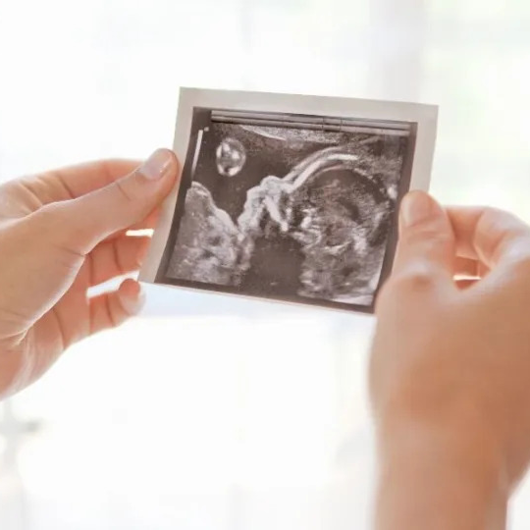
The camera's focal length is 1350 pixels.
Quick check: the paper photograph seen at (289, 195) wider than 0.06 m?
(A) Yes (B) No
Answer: (A)
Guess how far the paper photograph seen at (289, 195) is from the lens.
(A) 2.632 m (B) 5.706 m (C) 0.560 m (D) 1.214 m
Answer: (C)
